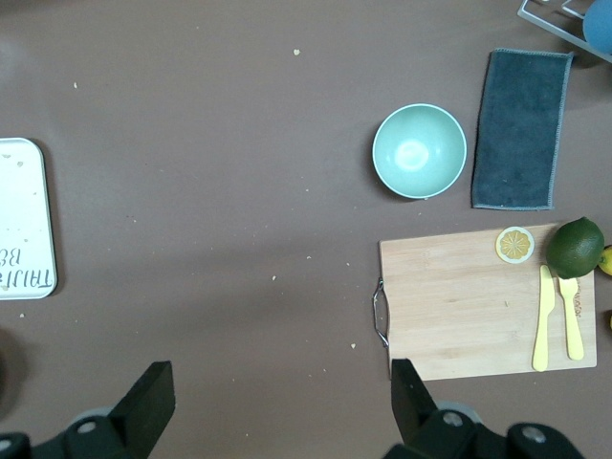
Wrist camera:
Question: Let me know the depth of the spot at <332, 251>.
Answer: 595 millimeters

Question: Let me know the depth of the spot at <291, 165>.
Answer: 584 millimeters

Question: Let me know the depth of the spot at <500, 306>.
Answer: 583 millimeters

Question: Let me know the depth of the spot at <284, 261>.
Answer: 600 millimeters

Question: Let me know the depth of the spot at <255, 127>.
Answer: 580 millimeters

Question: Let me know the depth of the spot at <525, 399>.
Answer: 601 millimeters

